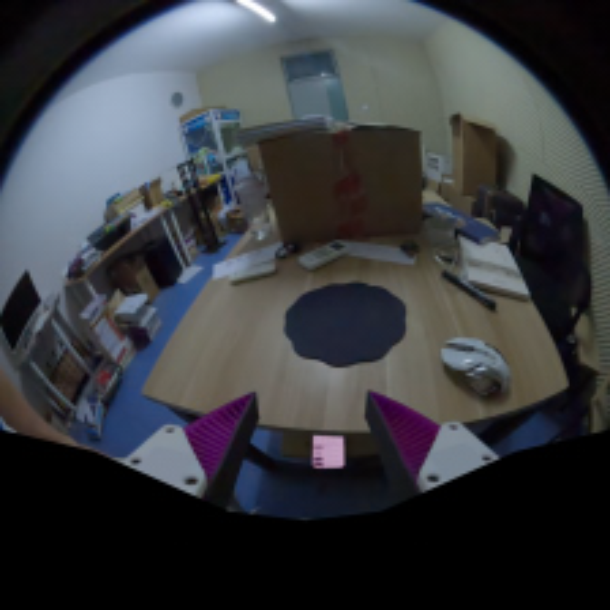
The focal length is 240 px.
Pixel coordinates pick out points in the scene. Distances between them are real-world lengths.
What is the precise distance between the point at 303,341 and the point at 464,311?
0.997 feet

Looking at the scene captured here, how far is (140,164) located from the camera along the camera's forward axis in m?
1.968

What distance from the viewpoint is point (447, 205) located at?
0.755 m

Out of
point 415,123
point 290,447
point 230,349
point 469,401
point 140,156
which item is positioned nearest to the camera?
point 469,401

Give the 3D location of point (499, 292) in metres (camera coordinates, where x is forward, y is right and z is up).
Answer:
(0.383, 0.419, 0.025)

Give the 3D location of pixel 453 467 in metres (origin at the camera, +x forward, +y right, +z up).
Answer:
(0.060, 0.056, -0.062)

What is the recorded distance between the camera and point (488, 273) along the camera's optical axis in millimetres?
415

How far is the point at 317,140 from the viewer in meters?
0.476

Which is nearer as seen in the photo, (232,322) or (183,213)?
(232,322)

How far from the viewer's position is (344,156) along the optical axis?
49.7 cm

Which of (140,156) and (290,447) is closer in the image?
(290,447)

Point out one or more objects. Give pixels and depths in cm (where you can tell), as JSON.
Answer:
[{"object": "round black mouse mat", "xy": [344, 322], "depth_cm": 40.9}, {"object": "black office chair", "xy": [554, 251]}, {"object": "light wooden tabletop", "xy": [232, 341], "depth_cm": 42.1}, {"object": "brown cardboard box", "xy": [339, 186], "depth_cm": 55.1}, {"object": "grey computer mouse", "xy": [475, 360], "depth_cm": 25.6}]

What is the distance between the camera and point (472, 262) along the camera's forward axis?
449 millimetres

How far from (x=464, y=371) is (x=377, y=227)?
47.4 centimetres

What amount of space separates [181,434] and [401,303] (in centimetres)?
41.0

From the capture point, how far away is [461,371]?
0.265 m

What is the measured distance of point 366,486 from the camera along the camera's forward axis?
70.0 cm

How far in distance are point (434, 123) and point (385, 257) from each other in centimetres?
370.0
